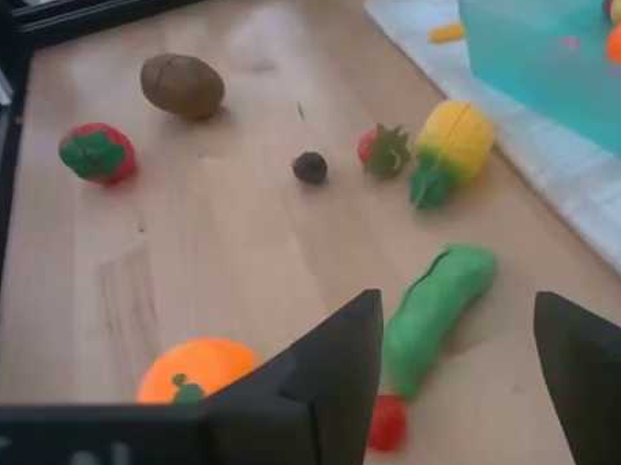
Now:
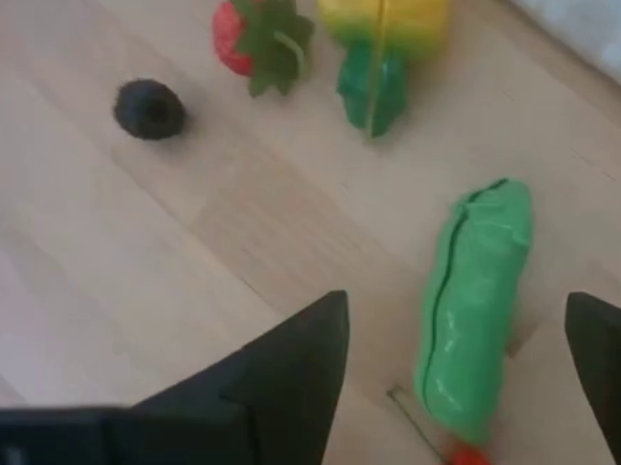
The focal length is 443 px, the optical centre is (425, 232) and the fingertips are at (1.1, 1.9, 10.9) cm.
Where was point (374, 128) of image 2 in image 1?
[419, 204]
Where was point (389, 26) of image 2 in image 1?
[445, 153]
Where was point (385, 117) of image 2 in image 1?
[427, 201]
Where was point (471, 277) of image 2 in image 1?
[438, 283]
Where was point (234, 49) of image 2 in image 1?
[366, 149]
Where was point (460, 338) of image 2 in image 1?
[417, 315]
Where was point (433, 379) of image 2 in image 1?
[390, 334]
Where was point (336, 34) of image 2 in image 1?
[419, 155]
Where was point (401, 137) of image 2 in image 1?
[435, 222]
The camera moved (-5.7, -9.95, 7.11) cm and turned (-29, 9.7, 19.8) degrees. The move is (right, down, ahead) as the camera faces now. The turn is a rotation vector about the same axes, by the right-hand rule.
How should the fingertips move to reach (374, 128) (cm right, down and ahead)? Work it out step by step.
Match in image 1: (419, 204)
Lens distortion: small
Corrected for the turn = (419, 204) rotated by (29, -9.7, -19.8) degrees = (279, -30)
Parallax in y = -30 - 128 = -158 px
Pixels from centre = -30 - 232 = -262 px
Depth = (focal length * move down - pixels from centre * move ahead) / parallax = (443 * (-9.95) - (-262) * 7.11) / (-158) = (-4407.85 - (-1862.82)) / (-158) = -2545.03 / (-158) = 16.1 cm
Right of the camera = (x - centre x) * depth / focal length = (374 - 425) * 16.1 / 443 = -1.9 cm
Down from the camera = (y - centre y) * depth / focal length = (128 - 232) * 16.1 / 443 = -3.8 cm
Offset = (right, down, depth) - fingertips = (-1.9, -3.8, 16.1) - (1.1, 1.9, 10.9) = (-3.0, -5.7, 5.2) cm
Between the fingers? no
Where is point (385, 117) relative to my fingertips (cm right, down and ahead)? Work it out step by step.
Match in image 1: (427, 201)
Lens distortion: small
Corrected for the turn = (427, 201) rotated by (29, -9.7, -19.8) degrees = (287, -37)
Parallax in y = -37 - 117 = -154 px
Pixels from centre = -37 - 232 = -269 px
Depth = (focal length * move down - pixels from centre * move ahead) / parallax = (443 * (-9.95) - (-269) * 7.11) / (-154) = (-4407.85 - (-1912.59)) / (-154) = -2495.26 / (-154) = 16.2 cm
Right of the camera = (x - centre x) * depth / focal length = (385 - 425) * 16.2 / 443 = -1.5 cm
Down from the camera = (y - centre y) * depth / focal length = (117 - 232) * 16.2 / 443 = -4.2 cm
Offset = (right, down, depth) - fingertips = (-1.5, -4.2, 16.2) - (1.1, 1.9, 10.9) = (-2.6, -6.1, 5.3) cm
Between the fingers? no
